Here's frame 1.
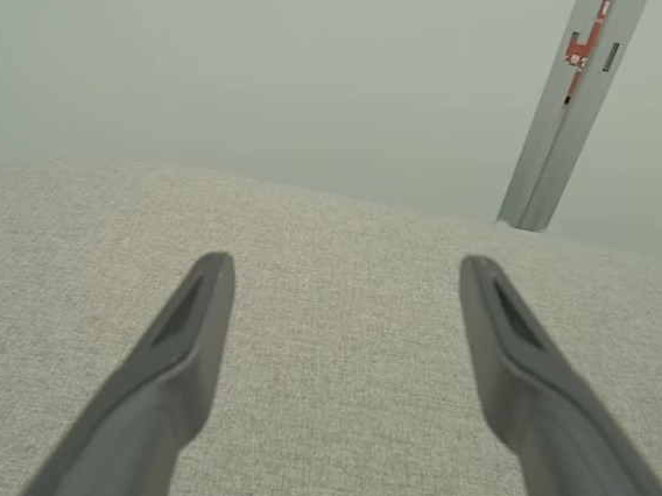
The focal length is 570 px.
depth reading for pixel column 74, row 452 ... 0.07 meters.
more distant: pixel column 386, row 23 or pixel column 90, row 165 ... Pixel column 386, row 23.
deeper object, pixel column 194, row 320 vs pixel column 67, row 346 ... Pixel column 67, row 346.
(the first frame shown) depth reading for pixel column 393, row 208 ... 0.46 meters.
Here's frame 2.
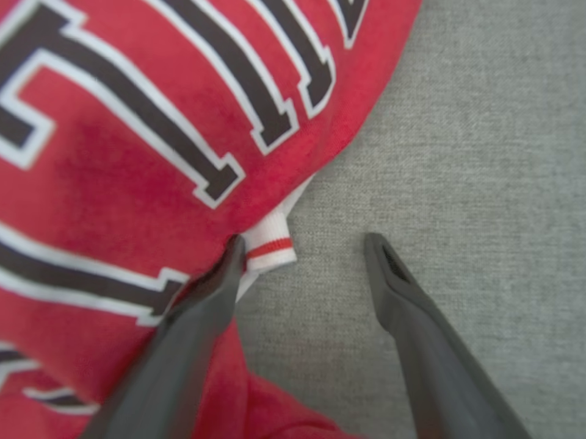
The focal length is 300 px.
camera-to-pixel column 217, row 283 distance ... 0.08 meters.
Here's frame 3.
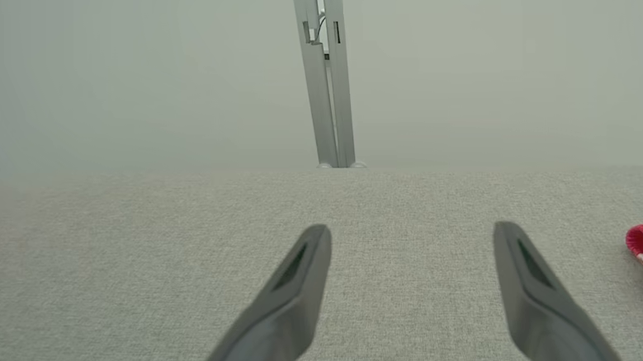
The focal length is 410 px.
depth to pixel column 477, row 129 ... 0.74 meters.
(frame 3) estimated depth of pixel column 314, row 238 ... 0.10 meters.
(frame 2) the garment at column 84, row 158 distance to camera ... 0.05 meters.
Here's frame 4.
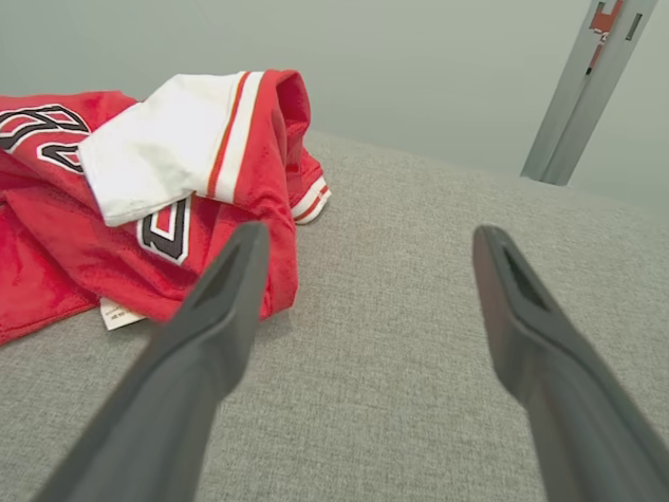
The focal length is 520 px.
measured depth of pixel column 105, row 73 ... 0.77 meters.
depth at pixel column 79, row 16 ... 0.73 meters.
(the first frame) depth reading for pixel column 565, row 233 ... 0.80 meters.
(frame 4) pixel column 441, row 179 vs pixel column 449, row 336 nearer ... Pixel column 449, row 336.
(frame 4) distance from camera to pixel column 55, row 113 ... 0.28 meters.
